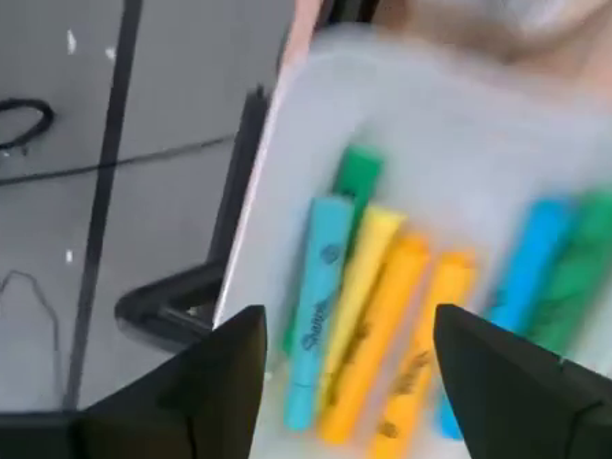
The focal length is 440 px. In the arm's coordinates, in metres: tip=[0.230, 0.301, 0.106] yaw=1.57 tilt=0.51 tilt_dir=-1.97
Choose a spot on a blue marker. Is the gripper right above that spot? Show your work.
Blue marker: pixel (330, 207)
Where the gripper would land: (440, 262)
Offset right in the image ~ -0.042 m
Offset up in the image ~ 0.024 m
Image right, in the arm's axes = (cos(yaw), sin(yaw)) = (cos(1.57), sin(1.57)) = (0.001, 1.000)
Image up, in the arm's axes = (-sin(yaw), cos(yaw)) = (-1.000, 0.001)
Move = offset right * image right + offset up * image up = -0.042 * (0.001, 1.000) + 0.024 * (-1.000, 0.001) = (-0.024, -0.042) m
New position = tip + move = (0.230, 0.301) + (-0.024, -0.042) = (0.206, 0.259) m
Distance to move = sqrt((-0.024)**2 + (-0.042)**2) = 0.048 m
Lined up (within 0.02 m)? 0.048 >= 0.02, so no
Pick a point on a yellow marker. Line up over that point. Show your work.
Yellow marker: pixel (407, 261)
Where the gripper would land: (440, 262)
Offset right in the image ~ -0.015 m
Offset up in the image ~ 0.000 m
Image right, in the arm's axes = (cos(yaw), sin(yaw)) = (cos(1.57), sin(1.57)) = (0.001, 1.000)
Image up, in the arm's axes = (-sin(yaw), cos(yaw)) = (-1.000, 0.001)
Move = offset right * image right + offset up * image up = -0.015 * (0.001, 1.000) + 0.000 * (-1.000, 0.001) = (0.000, -0.015) m
New position = tip + move = (0.230, 0.301) + (0.000, -0.015) = (0.230, 0.286) m
Distance to move = sqrt(0.000**2 + (-0.015)**2) = 0.015 m
Lined up already (within 0.02 m)? 0.015 < 0.02, so yes
